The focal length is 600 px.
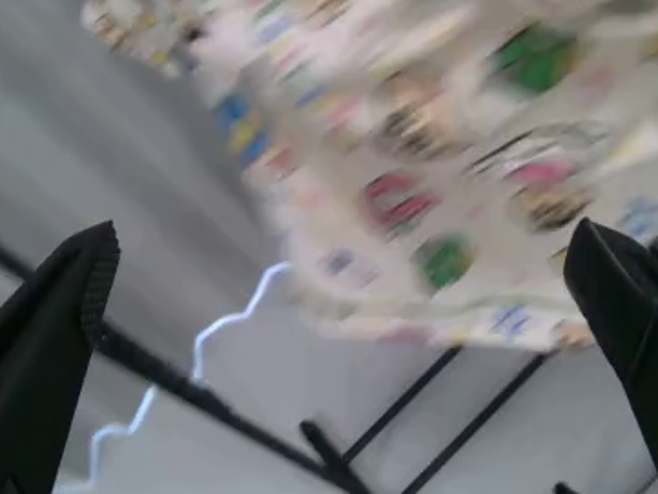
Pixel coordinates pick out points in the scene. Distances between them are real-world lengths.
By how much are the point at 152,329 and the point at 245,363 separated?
24.4 centimetres

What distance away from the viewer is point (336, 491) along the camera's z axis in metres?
1.168

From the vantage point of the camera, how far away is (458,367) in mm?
1201

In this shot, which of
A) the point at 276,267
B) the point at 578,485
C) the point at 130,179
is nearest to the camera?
the point at 578,485

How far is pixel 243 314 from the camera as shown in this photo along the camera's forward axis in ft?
4.987

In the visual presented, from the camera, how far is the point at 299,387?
4.359 feet

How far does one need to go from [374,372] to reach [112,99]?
77.2 cm

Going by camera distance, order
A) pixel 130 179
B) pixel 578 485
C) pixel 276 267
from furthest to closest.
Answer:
pixel 276 267 > pixel 130 179 > pixel 578 485

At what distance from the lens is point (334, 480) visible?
1.042 metres

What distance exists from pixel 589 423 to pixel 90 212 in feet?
3.387

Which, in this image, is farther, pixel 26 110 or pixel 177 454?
pixel 177 454

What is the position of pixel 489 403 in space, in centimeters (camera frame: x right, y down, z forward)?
(30.4, 29.8, 113.4)

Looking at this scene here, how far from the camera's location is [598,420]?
1.037m

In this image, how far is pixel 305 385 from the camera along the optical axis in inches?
52.26

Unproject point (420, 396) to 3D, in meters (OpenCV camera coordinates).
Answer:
(0.184, 0.302, 1.199)

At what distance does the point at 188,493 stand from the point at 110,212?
64.9cm

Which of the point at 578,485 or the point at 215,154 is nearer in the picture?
the point at 578,485

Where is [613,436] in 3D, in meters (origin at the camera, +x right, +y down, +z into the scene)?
(0.480, 0.321, 1.016)

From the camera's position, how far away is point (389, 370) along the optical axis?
1262mm

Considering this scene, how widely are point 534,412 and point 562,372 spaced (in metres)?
0.091

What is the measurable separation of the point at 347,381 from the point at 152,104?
709 mm

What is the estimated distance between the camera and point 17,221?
44.36 inches

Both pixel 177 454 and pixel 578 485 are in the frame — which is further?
pixel 177 454
